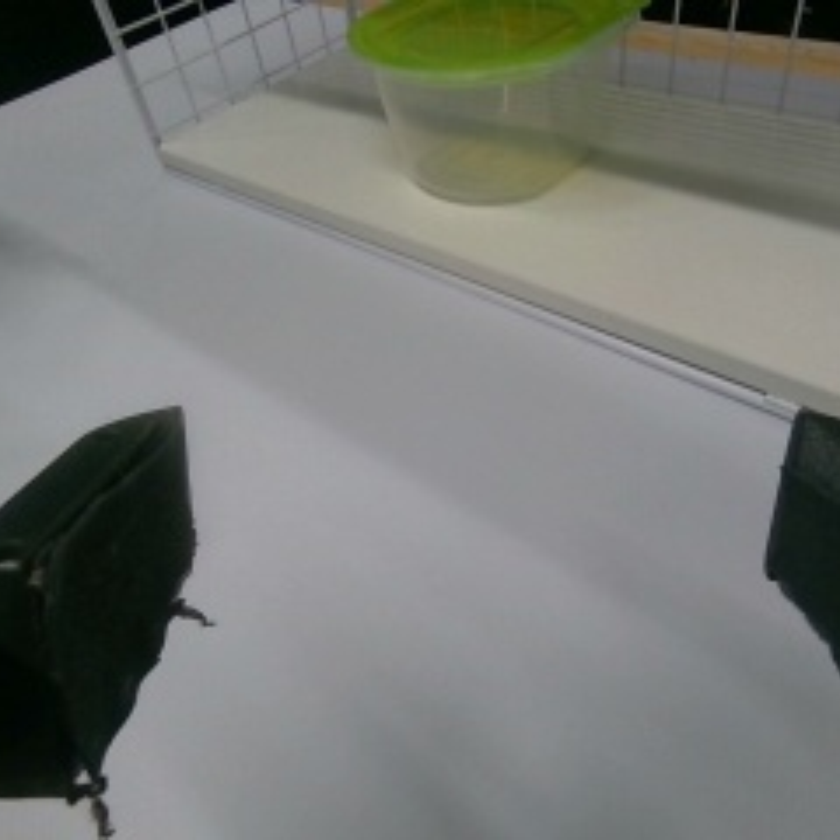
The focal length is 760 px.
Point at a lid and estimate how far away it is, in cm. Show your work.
Position in the image: (439, 40)
Endpoints: (351, 42), (589, 42)
Size in pixels = 589 - 351 = 238 px
True size ≈ 9.0 cm
Depth = focal length * true size / size in pixels = 760 * 9.0 / 238 = 28.7 cm
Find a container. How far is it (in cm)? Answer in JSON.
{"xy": [491, 64], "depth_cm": 25.5}
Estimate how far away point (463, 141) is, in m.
0.286
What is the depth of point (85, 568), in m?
0.069
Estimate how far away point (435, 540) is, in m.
0.213
